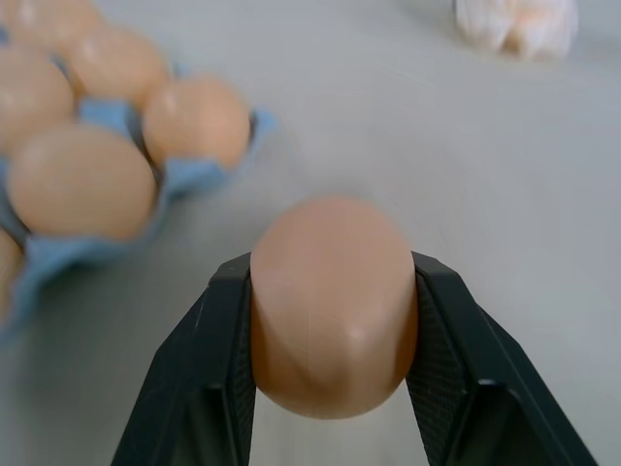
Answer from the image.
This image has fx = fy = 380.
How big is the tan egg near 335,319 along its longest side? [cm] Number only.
4.5

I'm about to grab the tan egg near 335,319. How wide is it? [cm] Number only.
3.2

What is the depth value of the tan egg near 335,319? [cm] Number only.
6.7

